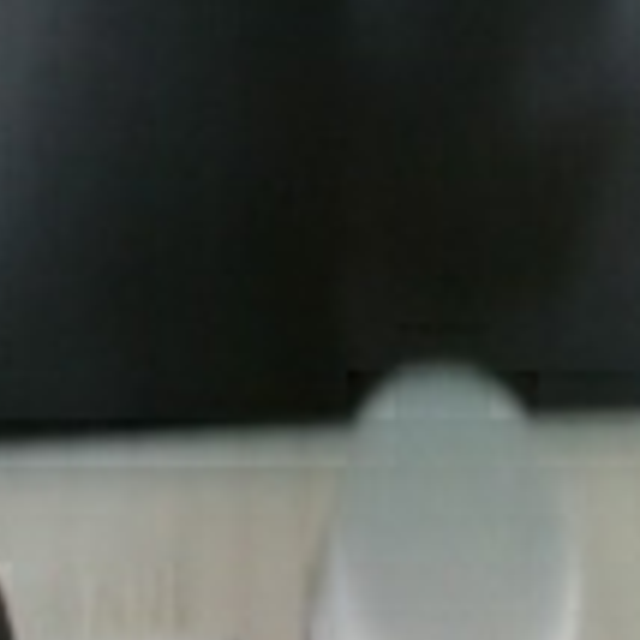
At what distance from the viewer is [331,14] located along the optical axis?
9.3 centimetres

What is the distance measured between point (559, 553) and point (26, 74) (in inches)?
2.22

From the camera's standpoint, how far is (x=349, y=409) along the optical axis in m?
0.12

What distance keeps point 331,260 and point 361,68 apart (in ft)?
0.05

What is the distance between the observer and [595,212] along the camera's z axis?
0.11 m

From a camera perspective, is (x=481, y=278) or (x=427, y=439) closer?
(x=427, y=439)

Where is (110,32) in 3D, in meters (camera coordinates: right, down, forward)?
(-0.020, -0.016, 0.092)

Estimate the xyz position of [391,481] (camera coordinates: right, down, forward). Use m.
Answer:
(0.006, 0.008, 0.081)

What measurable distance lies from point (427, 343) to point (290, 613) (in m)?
0.02

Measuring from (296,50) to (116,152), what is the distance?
0.77 inches

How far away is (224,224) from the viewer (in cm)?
10.2

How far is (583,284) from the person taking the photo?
0.11 meters

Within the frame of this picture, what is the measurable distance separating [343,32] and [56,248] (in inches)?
1.33

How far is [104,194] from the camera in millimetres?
100

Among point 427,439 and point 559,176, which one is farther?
point 559,176

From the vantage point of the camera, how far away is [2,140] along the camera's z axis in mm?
96

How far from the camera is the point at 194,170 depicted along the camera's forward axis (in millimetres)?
99

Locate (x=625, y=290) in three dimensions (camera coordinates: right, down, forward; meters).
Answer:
(0.036, -0.002, 0.111)

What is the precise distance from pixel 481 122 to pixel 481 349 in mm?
19

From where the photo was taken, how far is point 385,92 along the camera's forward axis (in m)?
0.10
